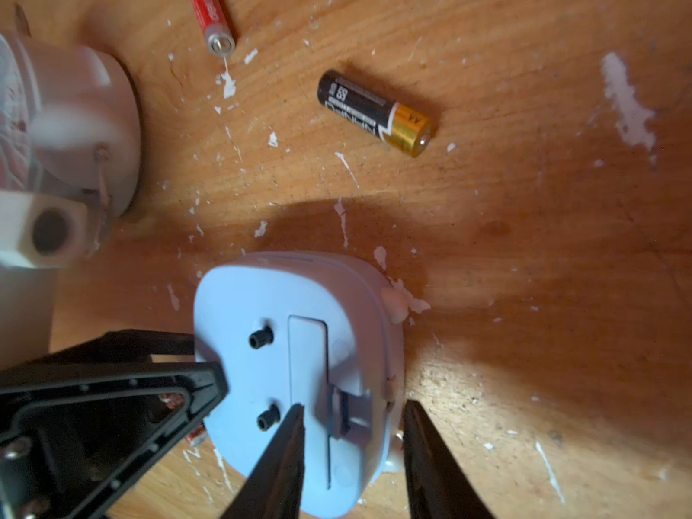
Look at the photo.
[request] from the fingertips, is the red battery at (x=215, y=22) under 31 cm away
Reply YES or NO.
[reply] YES.
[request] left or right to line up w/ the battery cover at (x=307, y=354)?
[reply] left
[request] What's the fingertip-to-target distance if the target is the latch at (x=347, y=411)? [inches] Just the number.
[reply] 0.2
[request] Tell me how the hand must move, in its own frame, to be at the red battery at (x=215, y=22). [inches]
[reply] left by 2.9, up by 4.7, forward by 4.5
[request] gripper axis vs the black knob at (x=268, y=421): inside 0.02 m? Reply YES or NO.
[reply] NO.
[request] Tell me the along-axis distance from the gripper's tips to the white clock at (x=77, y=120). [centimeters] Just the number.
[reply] 11.2
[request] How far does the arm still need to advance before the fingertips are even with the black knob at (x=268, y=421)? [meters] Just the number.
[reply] 0.007
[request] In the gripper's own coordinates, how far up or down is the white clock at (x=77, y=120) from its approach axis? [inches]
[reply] up by 3.0
